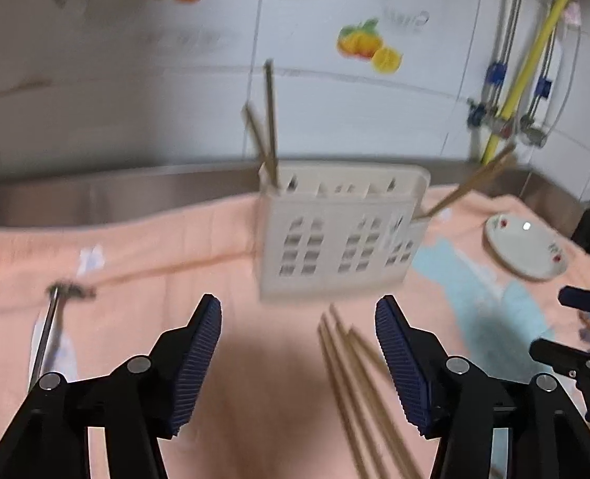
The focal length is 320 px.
I'm wondering how far the white holder at (340, 235) is from the spot at pixel (400, 343). (Unit: inches) A rough figure will do.
Answer: 9
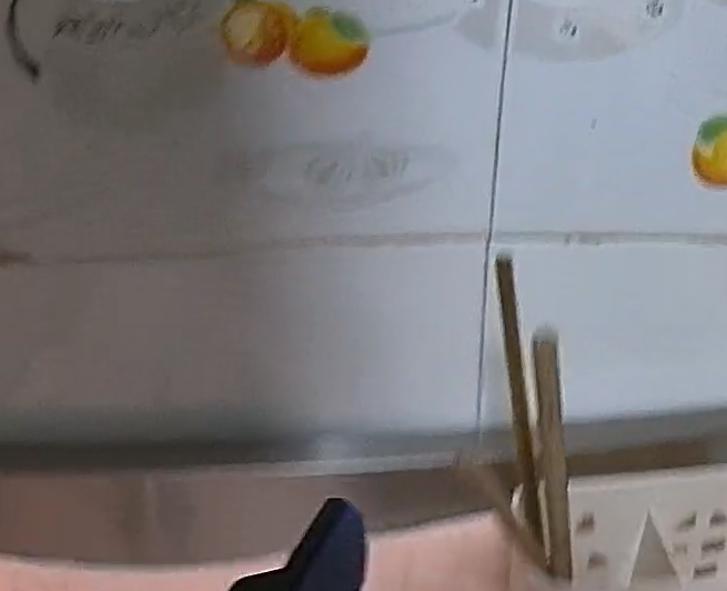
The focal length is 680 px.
I'm wondering how far the spot at pixel (463, 10) is from the spot at pixel (119, 437). (Unit: inches) A rough figure will do.
Answer: 11
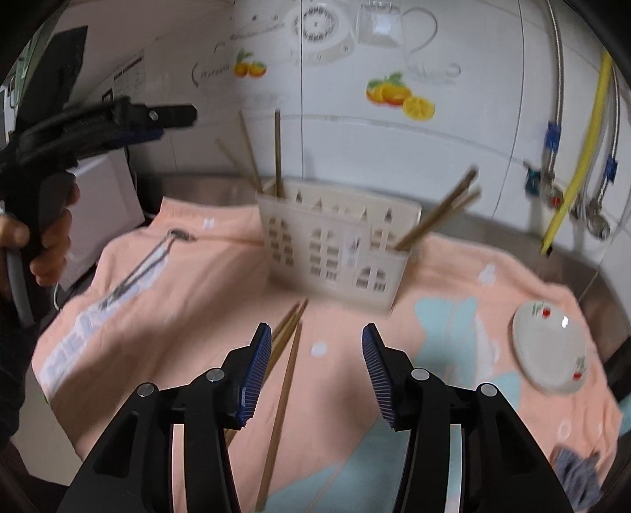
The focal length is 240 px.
I'm wondering how far the cream slotted utensil holder at (335, 253) is from the pink towel at (197, 316). (Unit: inches) A rough figure will do.
Answer: 8
